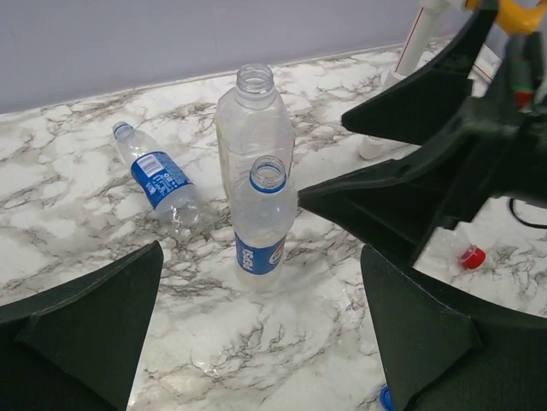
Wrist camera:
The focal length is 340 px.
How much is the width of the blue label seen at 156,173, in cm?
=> 5.7 centimetres
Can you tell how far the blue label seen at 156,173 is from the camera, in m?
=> 0.472 metres
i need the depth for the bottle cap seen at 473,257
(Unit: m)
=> 0.474 metres
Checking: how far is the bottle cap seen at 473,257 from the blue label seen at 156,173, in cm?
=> 46.6 centimetres
